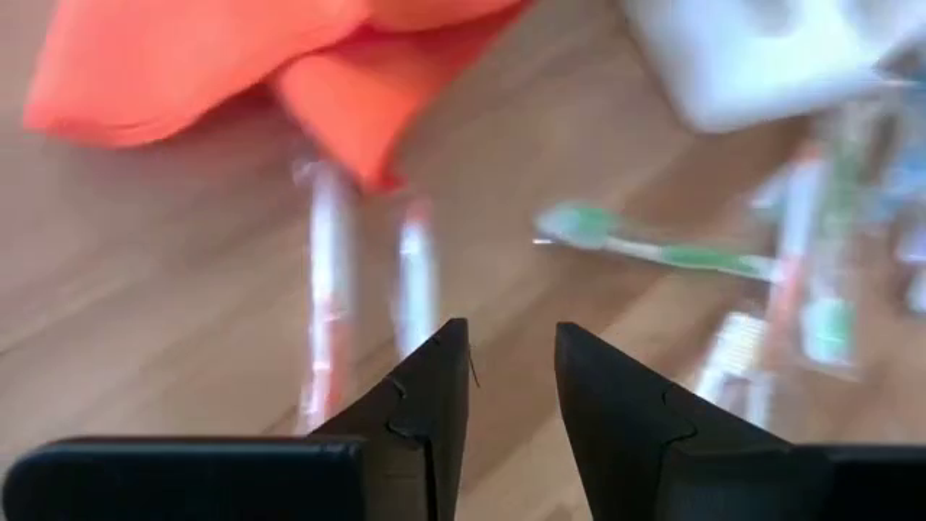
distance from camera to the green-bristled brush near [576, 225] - 20 centimetres
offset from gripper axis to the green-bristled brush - right by 4 centimetres; up by 0 centimetres
